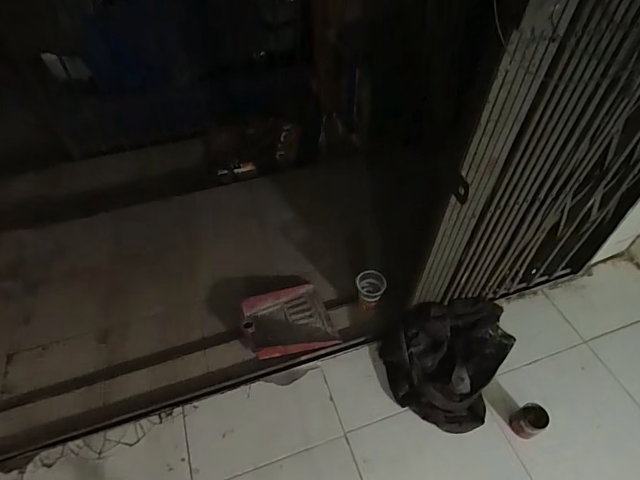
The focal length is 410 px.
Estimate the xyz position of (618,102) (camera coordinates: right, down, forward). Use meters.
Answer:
(0.628, -0.289, 0.853)

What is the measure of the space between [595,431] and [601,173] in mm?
709

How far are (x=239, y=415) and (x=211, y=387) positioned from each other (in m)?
0.12

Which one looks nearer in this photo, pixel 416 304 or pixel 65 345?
pixel 416 304

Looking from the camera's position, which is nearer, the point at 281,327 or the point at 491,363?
the point at 491,363

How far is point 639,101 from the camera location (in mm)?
872

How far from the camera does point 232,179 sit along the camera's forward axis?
7.106 feet

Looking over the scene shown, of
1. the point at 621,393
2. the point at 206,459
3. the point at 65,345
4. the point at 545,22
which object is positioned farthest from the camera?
the point at 65,345

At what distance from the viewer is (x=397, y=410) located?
3.737 ft

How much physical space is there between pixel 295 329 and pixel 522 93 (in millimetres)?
949

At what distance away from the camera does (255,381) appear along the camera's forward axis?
120.5 centimetres

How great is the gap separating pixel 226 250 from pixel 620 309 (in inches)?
67.41

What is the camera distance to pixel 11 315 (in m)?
1.51

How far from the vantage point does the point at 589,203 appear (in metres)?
1.16

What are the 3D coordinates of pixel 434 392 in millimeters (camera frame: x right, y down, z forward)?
(314, 421, 1117)

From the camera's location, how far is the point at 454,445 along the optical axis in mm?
1080

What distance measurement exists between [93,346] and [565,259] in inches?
64.91

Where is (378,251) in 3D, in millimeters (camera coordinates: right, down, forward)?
(316, 63, 2199)

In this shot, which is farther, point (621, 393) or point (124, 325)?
point (124, 325)

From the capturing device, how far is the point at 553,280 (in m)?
1.46

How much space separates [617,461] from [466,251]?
0.68 metres

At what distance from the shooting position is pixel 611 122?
2.953 ft

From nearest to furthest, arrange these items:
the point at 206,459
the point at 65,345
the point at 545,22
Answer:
the point at 545,22
the point at 206,459
the point at 65,345
